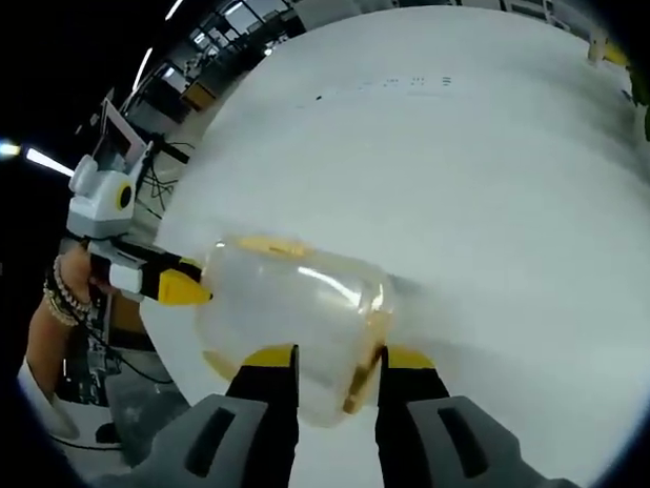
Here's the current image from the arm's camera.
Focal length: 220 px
the surface at <245, 187> camera distance:
33.7 cm
farther from camera (the surface at <479, 336> vs the surface at <322, 427>):
the surface at <322, 427>
measured depth of the surface at <262, 148>:
35.3 cm
the surface at <173, 137> z-depth:
453.7 cm
the surface at <389, 271> distance from lens:
18.7 cm
depth at the surface at <511, 224>:
14.2 cm
the surface at <511, 224> to the surface at <245, 187> dist:
35.6 cm
